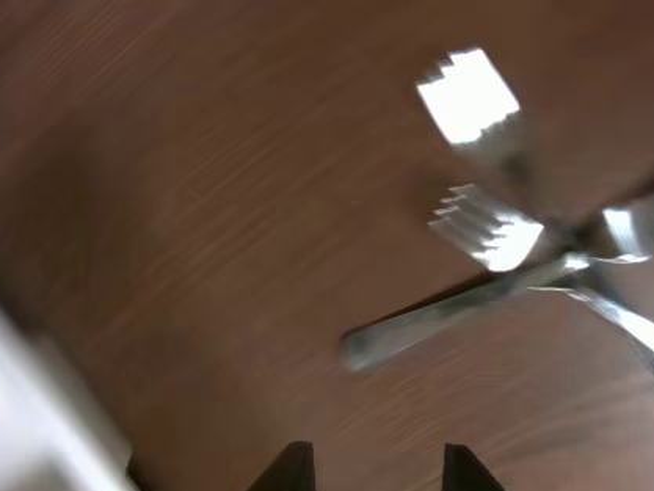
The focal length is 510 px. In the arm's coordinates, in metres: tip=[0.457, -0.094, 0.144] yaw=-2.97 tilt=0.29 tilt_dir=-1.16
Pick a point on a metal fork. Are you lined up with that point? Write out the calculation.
Metal fork: pixel (482, 220)
Going straight down, the gripper lands at: (395, 307)
Error right in the image: about 0.040 m
Error up in the image: about 0.042 m
Image right, in the arm's axes = (cos(yaw), sin(yaw)) = (cos(-2.97), sin(-2.97)) = (-0.985, -0.171)
Image up, in the arm's axes = (-sin(yaw), cos(yaw)) = (0.171, -0.985)
Move = error right * image right + error up * image up = 0.040 * (-0.985, -0.171) + 0.042 * (0.171, -0.985) = (-0.032, -0.048) m
New position = tip + move = (0.457, -0.094) + (-0.032, -0.048) = (0.425, -0.142) m
Distance to move = sqrt((-0.032)^2 + (-0.048)^2) = 0.058 m
Lined up (within 0.02 m)? 0.058 >= 0.02, so no
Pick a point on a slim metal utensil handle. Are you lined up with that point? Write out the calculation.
Slim metal utensil handle: pixel (388, 336)
Going straight down, the gripper lands at: (395, 307)
Error right in the image: about -0.004 m
Error up in the image: about -0.015 m
Image right, in the arm's axes = (cos(yaw), sin(yaw)) = (cos(-2.97), sin(-2.97)) = (-0.985, -0.171)
Image up, in the arm's axes = (-sin(yaw), cos(yaw)) = (0.171, -0.985)
Move = error right * image right + error up * image up = -0.004 * (-0.985, -0.171) + (-0.015) * (0.171, -0.985) = (0.001, 0.015) m
New position = tip + move = (0.457, -0.094) + (0.001, 0.015) = (0.458, -0.079) m
Distance to move = sqrt(0.001^2 + 0.015^2) = 0.015 m
Lined up (within 0.02 m)? 0.015 < 0.02, so yes
